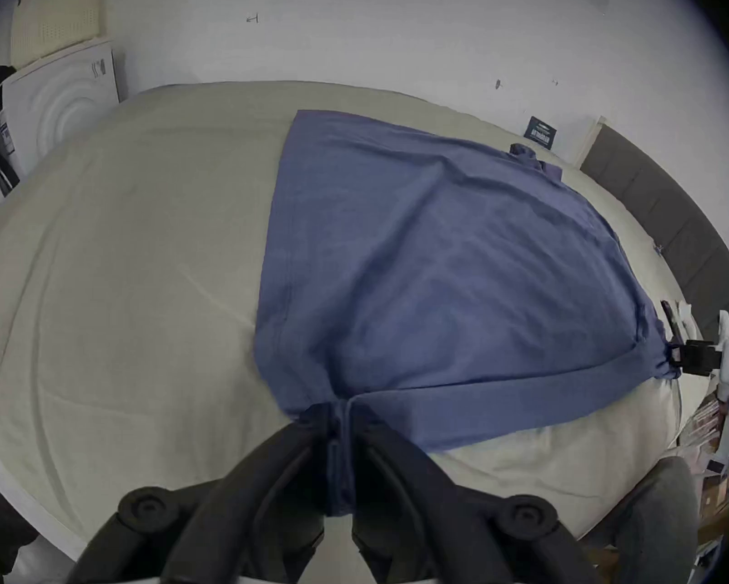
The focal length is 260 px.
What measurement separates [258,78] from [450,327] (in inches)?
44.33

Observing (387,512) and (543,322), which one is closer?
(387,512)

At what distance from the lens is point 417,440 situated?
0.116 m

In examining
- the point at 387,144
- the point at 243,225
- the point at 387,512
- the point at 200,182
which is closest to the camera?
the point at 387,512

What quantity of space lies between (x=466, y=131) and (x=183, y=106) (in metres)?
0.709

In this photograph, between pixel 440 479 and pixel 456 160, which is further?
pixel 456 160

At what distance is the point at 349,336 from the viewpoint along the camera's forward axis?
0.481 feet

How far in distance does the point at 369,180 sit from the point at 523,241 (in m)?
0.182

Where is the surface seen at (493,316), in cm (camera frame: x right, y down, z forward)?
(9.8, 1.7, 18.0)

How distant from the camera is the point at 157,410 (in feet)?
0.318

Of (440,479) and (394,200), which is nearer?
(440,479)

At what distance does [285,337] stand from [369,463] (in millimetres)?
82

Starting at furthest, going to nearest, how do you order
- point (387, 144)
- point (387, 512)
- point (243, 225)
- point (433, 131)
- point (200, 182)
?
point (433, 131)
point (387, 144)
point (200, 182)
point (243, 225)
point (387, 512)

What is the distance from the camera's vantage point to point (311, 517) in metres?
0.067

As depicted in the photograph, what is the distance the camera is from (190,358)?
11.9cm

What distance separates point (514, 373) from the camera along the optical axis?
156mm

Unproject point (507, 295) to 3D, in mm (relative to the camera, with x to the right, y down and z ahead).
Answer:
(121, 2, 198)

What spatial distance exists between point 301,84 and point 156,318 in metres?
0.866

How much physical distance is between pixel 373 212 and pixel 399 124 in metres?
0.346

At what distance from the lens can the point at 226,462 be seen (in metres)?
0.094

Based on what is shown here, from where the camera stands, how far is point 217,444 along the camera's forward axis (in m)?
0.097

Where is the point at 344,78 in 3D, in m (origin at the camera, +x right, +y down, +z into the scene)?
(-0.055, -0.819, 0.771)

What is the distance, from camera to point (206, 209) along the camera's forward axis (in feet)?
0.625
